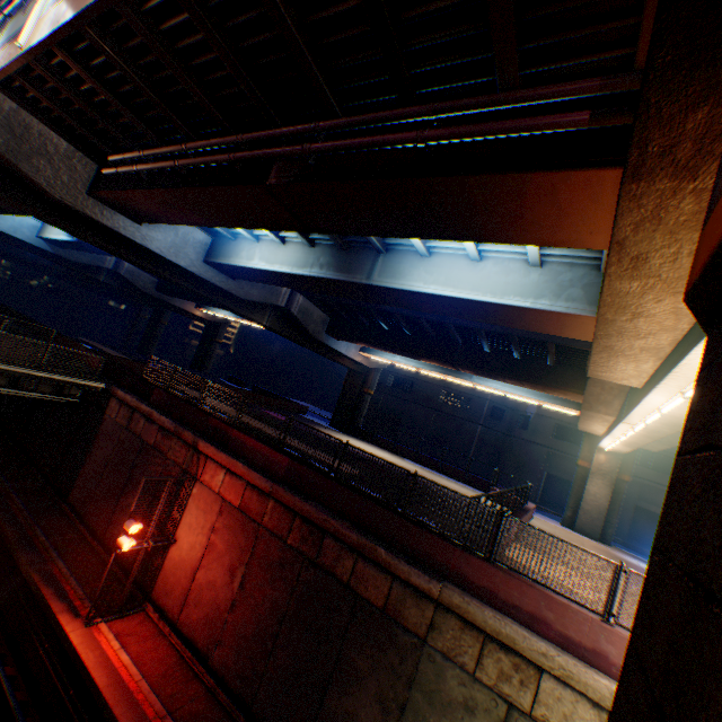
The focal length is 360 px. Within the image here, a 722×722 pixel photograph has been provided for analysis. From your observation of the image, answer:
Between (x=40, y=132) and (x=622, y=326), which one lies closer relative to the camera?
(x=622, y=326)

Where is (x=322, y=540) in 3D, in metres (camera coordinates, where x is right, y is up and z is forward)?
(-1.17, -5.40, 10.84)

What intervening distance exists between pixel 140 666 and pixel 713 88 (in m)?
17.1

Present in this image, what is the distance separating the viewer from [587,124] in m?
4.91

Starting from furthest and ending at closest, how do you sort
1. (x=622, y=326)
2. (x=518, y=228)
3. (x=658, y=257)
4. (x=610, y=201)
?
(x=622, y=326) > (x=518, y=228) > (x=610, y=201) > (x=658, y=257)

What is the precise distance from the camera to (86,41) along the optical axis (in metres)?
8.78

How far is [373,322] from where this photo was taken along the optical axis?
26.1 meters

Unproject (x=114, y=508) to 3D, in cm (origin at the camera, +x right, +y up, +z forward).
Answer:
(-1102, -658, 1614)

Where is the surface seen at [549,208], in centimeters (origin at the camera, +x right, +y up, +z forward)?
(315, 255, 603)

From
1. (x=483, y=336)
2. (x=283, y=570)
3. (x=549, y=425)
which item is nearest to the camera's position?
(x=283, y=570)

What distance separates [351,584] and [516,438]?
1373 inches

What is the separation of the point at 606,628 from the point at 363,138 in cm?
1129

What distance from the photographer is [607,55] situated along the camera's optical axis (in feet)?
16.3

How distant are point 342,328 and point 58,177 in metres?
17.7

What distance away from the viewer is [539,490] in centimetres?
3819

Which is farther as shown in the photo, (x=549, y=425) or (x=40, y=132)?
(x=549, y=425)

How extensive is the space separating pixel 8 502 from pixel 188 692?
42.5 ft

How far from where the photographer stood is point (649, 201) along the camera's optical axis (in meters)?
4.11

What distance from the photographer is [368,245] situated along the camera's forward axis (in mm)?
13656

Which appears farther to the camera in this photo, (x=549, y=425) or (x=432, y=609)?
(x=549, y=425)

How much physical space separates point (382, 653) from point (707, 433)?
1077 centimetres

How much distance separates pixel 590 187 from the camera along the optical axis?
17.4 ft

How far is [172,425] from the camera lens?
50.5ft
